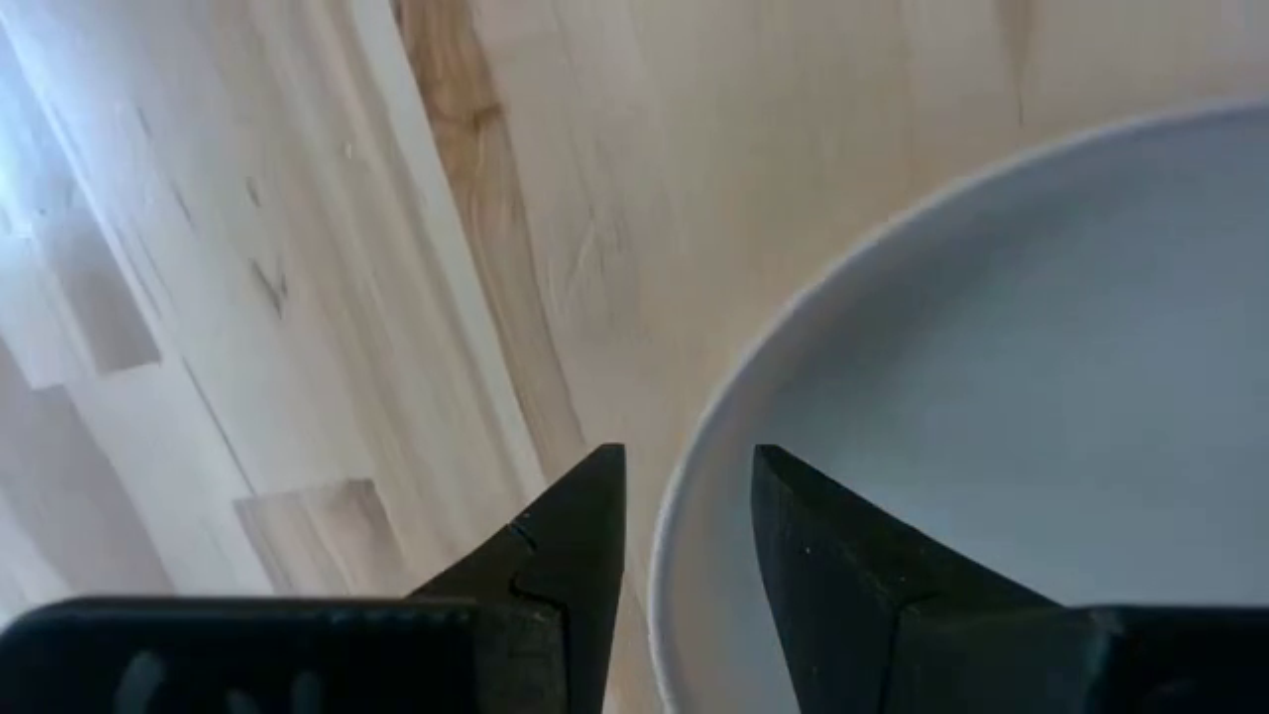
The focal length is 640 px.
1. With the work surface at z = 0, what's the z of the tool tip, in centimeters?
2.9 cm.
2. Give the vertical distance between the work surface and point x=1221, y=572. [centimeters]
0.0 cm.
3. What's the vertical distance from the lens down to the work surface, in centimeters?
12.8 cm.
